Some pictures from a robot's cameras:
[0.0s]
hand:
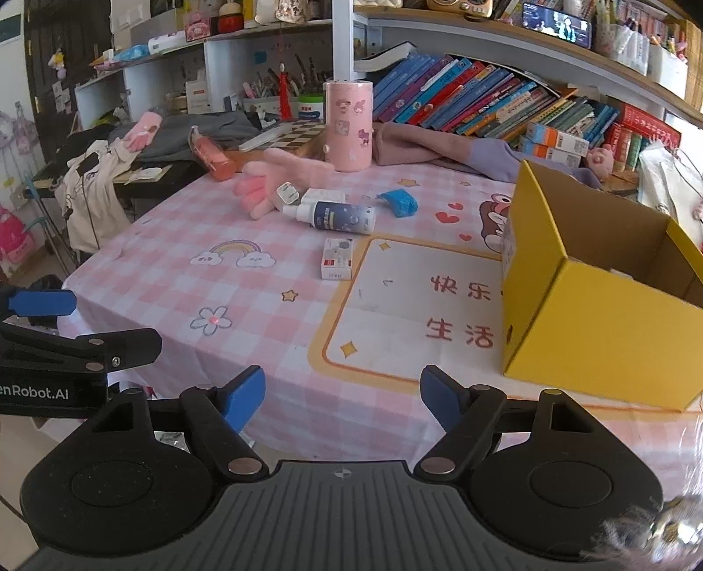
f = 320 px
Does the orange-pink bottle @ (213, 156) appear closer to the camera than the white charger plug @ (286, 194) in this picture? No
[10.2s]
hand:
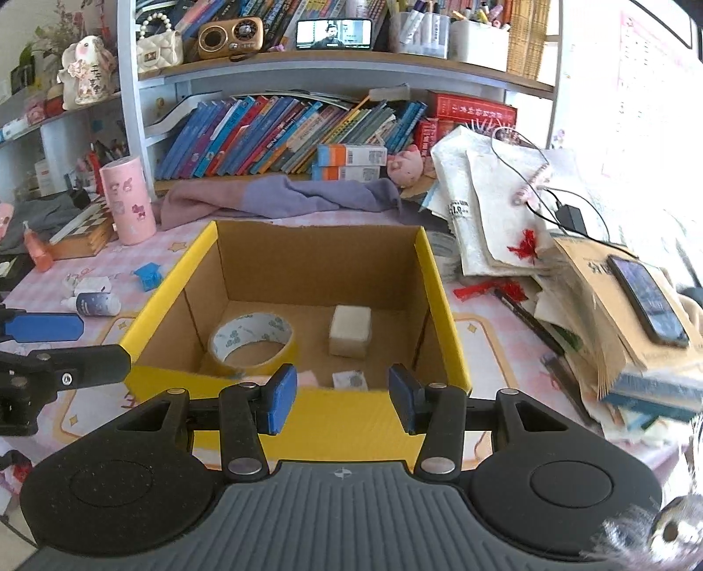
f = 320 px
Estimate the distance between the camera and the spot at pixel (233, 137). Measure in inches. 26.0
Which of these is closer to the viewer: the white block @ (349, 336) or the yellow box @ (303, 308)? white block
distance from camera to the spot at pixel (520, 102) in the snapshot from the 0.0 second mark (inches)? 22.0
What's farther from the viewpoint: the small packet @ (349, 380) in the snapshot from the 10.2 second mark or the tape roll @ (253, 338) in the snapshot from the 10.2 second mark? tape roll
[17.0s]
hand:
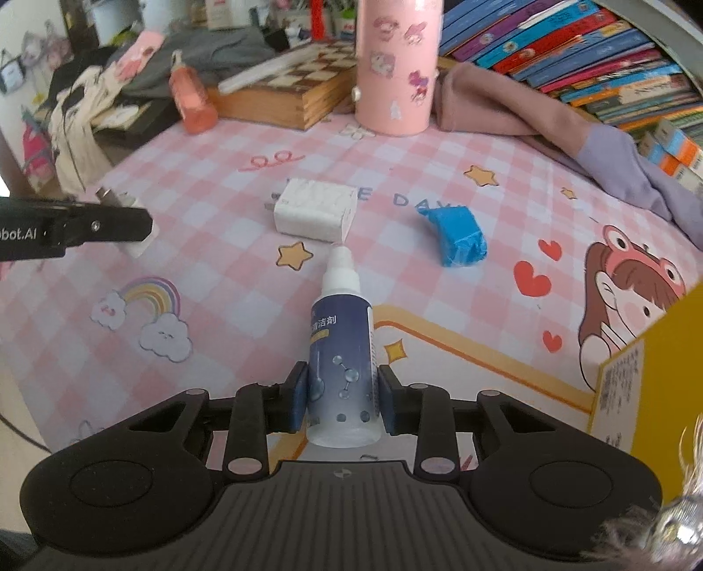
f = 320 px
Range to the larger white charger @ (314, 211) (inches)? 8.4
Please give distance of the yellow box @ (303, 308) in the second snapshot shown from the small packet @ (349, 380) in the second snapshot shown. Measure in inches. 5.2
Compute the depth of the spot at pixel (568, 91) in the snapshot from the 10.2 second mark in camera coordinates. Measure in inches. 18.4
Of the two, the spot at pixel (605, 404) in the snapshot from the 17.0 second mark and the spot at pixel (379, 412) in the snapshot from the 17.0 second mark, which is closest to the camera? spot at pixel (379, 412) in the snapshot from the 17.0 second mark
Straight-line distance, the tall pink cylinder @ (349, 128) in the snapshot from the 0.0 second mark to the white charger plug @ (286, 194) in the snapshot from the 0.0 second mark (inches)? 7.4
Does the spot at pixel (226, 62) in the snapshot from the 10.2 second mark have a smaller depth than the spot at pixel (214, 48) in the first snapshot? Yes
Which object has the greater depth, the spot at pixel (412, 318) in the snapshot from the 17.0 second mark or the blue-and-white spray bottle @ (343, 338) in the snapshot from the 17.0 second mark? spot at pixel (412, 318) in the snapshot from the 17.0 second mark
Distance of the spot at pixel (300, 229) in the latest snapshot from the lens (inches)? 8.9
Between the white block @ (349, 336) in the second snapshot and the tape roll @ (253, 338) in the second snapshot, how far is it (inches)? 4.2
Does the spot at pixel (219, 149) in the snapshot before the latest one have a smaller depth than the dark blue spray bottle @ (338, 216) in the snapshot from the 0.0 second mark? No
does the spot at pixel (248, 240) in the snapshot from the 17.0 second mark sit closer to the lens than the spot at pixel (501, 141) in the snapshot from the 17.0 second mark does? Yes
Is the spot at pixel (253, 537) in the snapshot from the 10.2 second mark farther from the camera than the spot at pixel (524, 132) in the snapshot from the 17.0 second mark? No
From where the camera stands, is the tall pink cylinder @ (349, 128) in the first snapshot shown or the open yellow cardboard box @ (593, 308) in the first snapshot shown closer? open yellow cardboard box
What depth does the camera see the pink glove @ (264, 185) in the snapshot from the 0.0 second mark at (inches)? 15.9
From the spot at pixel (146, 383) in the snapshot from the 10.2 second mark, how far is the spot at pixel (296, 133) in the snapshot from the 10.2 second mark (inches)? 24.6
